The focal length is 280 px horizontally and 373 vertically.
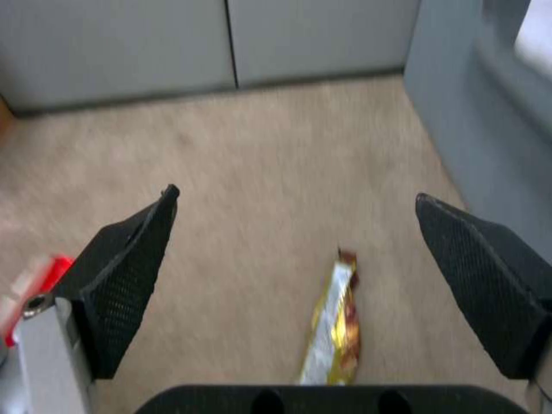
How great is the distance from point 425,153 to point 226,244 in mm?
389

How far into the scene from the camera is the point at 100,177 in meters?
0.554

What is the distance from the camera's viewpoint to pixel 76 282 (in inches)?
2.92

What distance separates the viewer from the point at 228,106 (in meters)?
0.651

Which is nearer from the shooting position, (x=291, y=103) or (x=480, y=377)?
(x=480, y=377)

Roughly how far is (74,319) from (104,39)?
2.246 feet

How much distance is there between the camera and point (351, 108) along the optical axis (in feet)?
2.023

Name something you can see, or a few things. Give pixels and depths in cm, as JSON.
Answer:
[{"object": "gold-silver snack wrapper", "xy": [336, 322], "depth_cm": 34.5}]

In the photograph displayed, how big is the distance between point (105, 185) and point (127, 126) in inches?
5.79

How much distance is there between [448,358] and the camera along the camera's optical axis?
1.095 feet

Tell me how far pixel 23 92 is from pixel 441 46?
903mm

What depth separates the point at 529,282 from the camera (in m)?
0.072

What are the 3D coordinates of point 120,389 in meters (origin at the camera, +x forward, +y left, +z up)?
(0.344, 0.194, -0.169)

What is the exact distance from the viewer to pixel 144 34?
59.6cm

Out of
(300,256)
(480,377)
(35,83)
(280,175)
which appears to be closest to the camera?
(480,377)

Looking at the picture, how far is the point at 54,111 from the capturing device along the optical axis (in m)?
0.683

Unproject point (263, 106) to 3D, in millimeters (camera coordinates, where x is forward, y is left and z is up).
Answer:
(642, 30, 176)
